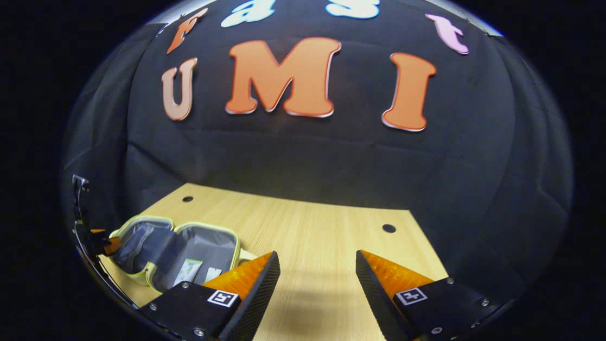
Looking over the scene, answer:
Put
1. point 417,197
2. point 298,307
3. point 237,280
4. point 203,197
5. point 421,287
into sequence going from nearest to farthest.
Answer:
point 421,287 < point 237,280 < point 298,307 < point 417,197 < point 203,197

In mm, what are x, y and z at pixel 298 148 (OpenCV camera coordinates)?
(-14, -81, 565)

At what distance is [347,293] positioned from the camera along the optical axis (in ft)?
0.98

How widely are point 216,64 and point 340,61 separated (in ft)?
1.41

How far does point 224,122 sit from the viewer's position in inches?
22.10

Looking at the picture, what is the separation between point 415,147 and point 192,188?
3.136ft

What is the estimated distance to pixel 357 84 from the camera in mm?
431

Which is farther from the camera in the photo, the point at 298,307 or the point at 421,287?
the point at 298,307

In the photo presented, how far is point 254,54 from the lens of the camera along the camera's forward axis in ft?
1.40

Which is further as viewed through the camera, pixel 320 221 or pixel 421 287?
pixel 320 221

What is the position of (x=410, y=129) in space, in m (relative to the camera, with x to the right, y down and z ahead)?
(0.332, -0.151, 0.461)

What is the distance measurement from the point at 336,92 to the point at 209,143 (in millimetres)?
506

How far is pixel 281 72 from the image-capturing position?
1.471ft

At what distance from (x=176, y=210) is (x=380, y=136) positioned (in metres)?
0.81

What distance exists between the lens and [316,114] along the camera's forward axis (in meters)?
0.50

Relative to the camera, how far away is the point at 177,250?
13.22 inches

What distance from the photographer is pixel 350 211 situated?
63.1 centimetres

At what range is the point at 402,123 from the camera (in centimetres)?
45.8

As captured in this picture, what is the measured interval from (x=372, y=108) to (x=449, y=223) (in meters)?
0.71

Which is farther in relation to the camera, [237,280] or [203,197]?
[203,197]

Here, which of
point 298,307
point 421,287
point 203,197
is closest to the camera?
point 421,287

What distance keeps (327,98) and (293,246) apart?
494 millimetres

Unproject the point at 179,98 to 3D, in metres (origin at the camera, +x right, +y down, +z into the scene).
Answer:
(-0.522, -0.352, 0.535)
